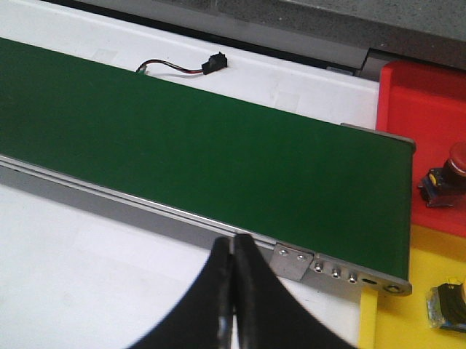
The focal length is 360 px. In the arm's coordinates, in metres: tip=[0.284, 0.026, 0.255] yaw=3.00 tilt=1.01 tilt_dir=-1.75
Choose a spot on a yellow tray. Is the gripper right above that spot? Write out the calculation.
Yellow tray: pixel (394, 321)
Where the gripper would land: below the picture
Error right in the picture ≈ 0.158 m
Error up in the picture ≈ 0.043 m
Picture right, in the arm's axes = (cos(yaw), sin(yaw)) = (cos(3.00), sin(3.00)) = (-0.990, 0.141)
Picture up, in the arm's axes = (-sin(yaw), cos(yaw)) = (-0.141, -0.990)
Move = error right × picture right + error up × picture up = 0.158 × (-0.990, 0.141) + 0.043 × (-0.141, -0.990) = (-0.162, -0.020) m
Target = tip + move = (0.284, 0.026) + (-0.162, -0.020) = (0.122, 0.006) m
Length of the move = √((-0.162)² + (-0.020)²) = 0.163 m
Lined up (within 0.02 m)? 0.163 ≥ 0.02, so no
